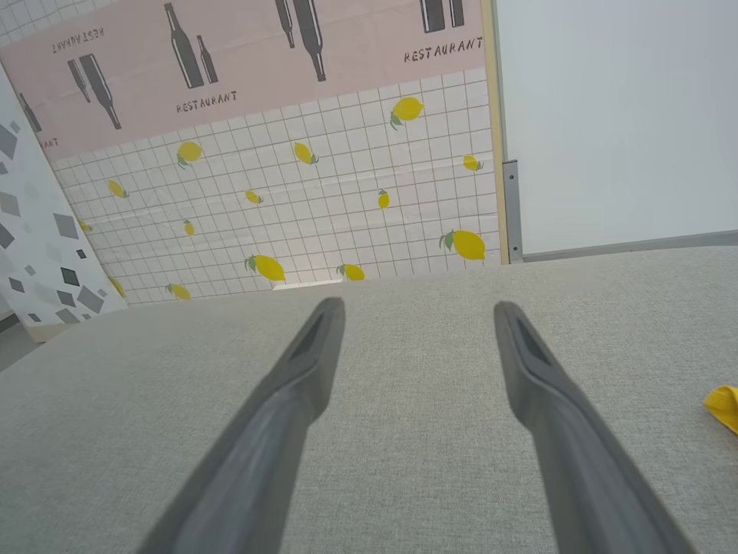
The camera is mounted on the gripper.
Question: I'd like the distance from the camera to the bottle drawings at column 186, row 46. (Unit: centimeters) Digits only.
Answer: 90.3

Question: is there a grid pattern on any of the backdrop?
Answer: Yes, part of the backdrop has a grid of thin lines on white.

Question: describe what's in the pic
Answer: Two gray gripper fingers reach over a mostly empty gray surface, with a backdrop of lemons and bottles behind it and a bit of something yellow at the right edge.

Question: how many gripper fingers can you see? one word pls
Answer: Two

